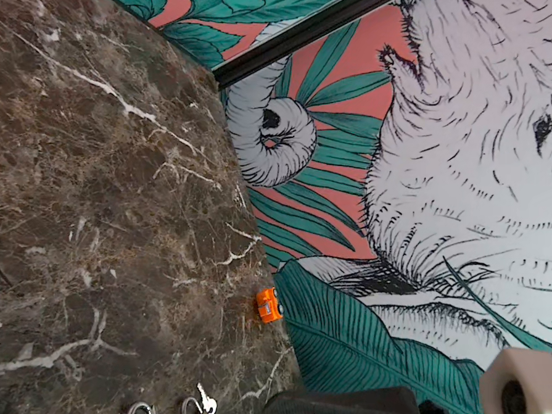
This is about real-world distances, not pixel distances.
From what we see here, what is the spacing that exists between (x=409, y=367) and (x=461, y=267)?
0.180 meters

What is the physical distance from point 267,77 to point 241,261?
380 mm

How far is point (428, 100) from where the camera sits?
71.0 cm

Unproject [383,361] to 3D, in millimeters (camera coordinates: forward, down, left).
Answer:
(711, 248, -185)

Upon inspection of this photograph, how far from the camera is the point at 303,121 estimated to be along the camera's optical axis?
0.789m

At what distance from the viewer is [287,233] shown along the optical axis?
2.582ft

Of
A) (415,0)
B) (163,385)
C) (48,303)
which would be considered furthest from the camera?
(415,0)

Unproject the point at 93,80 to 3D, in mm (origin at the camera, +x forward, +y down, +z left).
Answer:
(437, -124, 190)

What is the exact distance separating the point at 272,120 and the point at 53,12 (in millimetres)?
450

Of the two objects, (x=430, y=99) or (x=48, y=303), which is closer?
(x=48, y=303)

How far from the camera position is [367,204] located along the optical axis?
0.736 m

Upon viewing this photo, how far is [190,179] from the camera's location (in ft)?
1.808

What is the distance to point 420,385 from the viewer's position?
2.255 feet

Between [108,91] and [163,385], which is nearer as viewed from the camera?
[163,385]

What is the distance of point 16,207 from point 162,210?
17.7cm

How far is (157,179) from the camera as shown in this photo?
0.484 metres

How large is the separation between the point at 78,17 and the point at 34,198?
0.224m

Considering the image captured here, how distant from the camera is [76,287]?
33.0cm

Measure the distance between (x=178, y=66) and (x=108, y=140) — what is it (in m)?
0.253

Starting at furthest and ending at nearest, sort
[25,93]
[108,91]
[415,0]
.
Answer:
[415,0] → [108,91] → [25,93]

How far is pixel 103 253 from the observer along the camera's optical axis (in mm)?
370

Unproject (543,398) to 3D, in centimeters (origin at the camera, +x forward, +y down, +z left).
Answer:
(14.5, 6.3, -9.5)

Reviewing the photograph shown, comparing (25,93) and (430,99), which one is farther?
(430,99)
